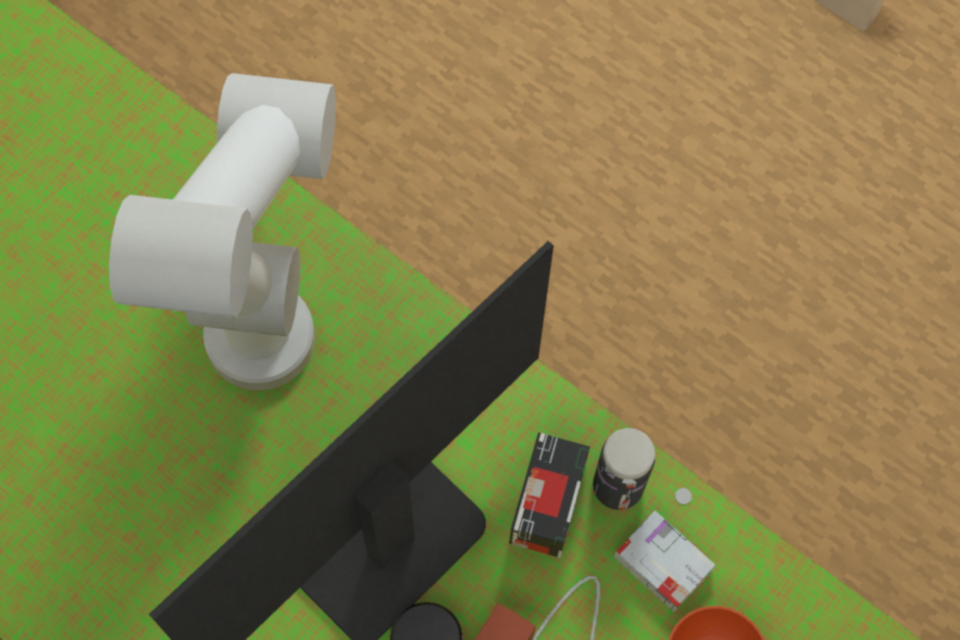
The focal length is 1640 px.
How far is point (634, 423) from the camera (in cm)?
280.1
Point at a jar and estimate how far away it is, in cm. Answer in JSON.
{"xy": [623, 469], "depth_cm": 186.8}
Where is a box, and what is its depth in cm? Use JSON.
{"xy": [548, 495], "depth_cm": 192.7}
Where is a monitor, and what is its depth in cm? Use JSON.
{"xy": [373, 491], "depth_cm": 171.4}
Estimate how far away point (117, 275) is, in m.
1.520
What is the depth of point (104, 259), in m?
2.112
